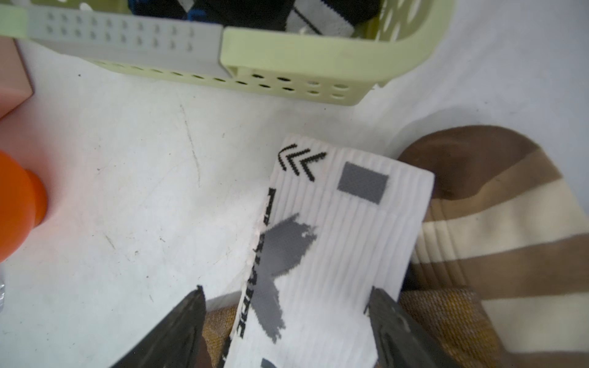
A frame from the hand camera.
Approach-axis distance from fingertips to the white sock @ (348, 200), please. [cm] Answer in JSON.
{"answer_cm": 2.7}

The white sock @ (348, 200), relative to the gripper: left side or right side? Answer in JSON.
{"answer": "right"}

